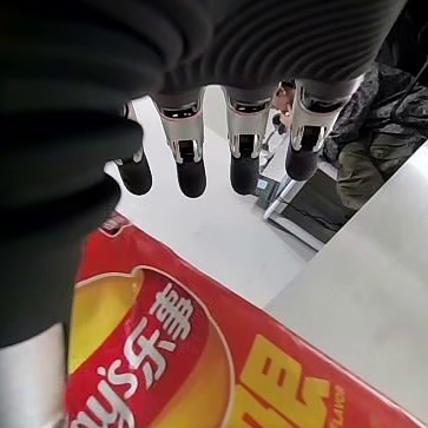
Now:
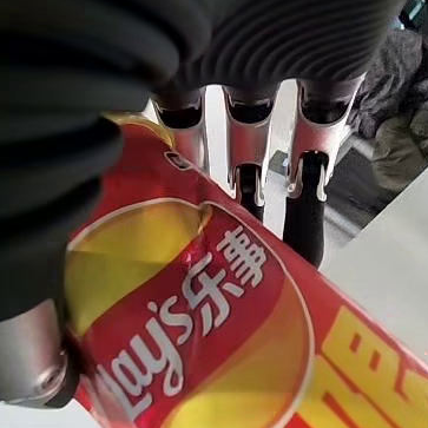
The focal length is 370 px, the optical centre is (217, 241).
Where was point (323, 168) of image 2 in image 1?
moved
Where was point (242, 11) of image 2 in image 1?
on the gripper
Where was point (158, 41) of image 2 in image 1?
on the gripper
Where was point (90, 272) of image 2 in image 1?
hidden
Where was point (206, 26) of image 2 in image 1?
on the gripper
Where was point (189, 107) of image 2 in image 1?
on the gripper
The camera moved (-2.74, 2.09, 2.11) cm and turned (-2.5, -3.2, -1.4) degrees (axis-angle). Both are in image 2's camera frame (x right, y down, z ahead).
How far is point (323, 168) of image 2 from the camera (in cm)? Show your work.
Match in image 1: it moved, so can't triangulate
Depth ~ 13.1 cm
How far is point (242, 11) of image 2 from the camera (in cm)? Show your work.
Match in image 1: it moves with the camera, so can't triangulate
Depth ~ 5.9 cm
